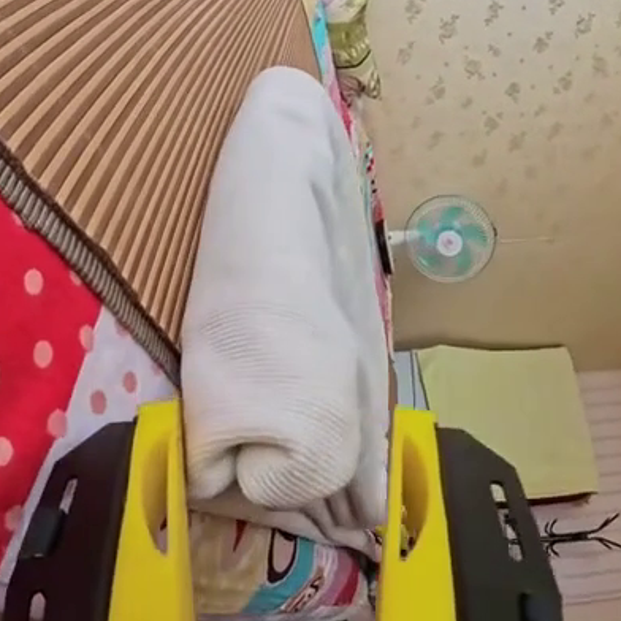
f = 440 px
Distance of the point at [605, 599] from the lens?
~2.0 metres

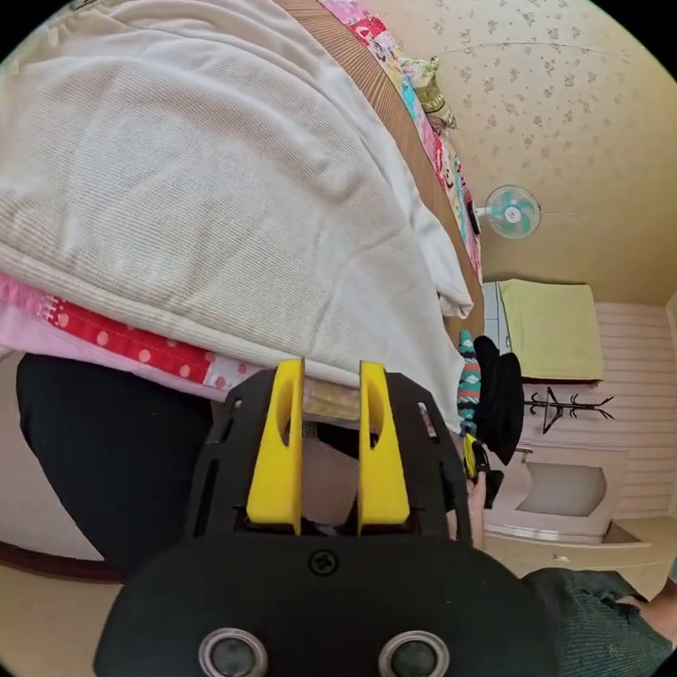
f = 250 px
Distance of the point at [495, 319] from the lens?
~2.4 metres

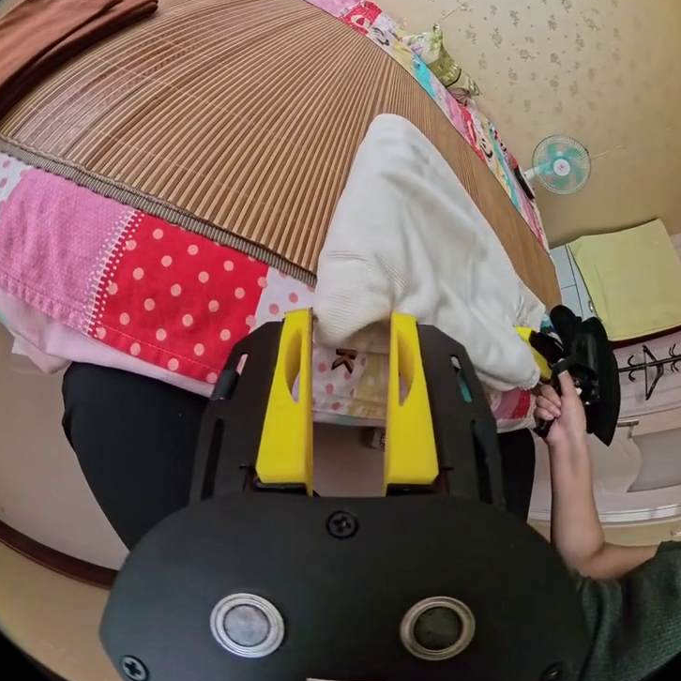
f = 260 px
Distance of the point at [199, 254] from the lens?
~0.2 metres

